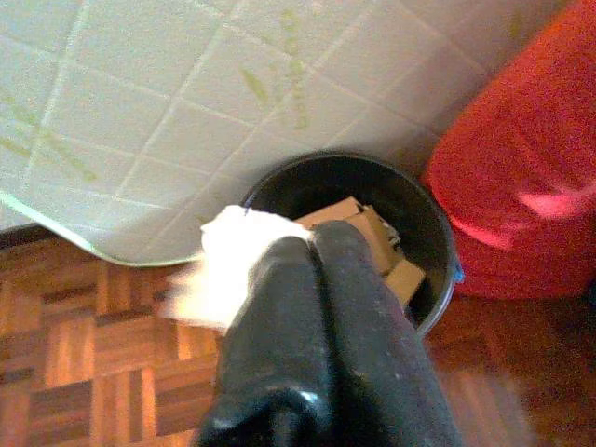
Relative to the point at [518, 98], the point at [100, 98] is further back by 7.5 centimeters.
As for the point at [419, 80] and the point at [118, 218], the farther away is the point at [118, 218].
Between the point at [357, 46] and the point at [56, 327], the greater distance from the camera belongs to the point at [56, 327].
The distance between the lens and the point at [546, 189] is 36.6 centimeters.
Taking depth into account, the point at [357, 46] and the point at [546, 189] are 25.1 centimeters apart.
